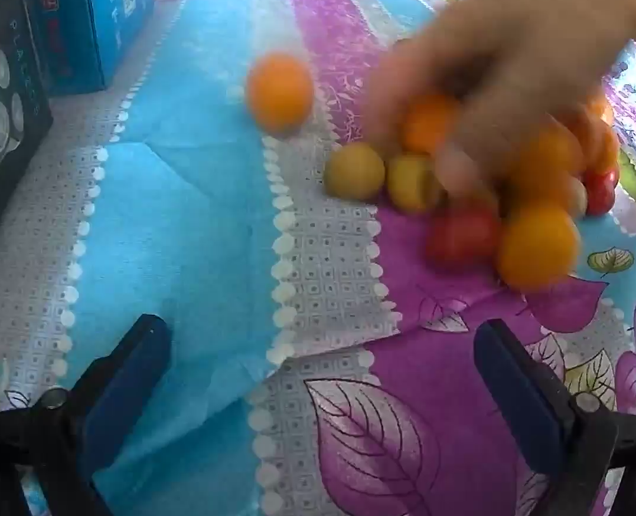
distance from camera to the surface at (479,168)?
12.2 centimeters or so.

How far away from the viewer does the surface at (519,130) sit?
It's roughly 10.7 centimeters from the lens.

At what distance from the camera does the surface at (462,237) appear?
Around 13.0 centimeters.

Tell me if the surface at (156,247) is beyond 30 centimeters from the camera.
no

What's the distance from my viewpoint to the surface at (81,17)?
The depth is 12.7 centimeters.

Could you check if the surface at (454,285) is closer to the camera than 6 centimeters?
no

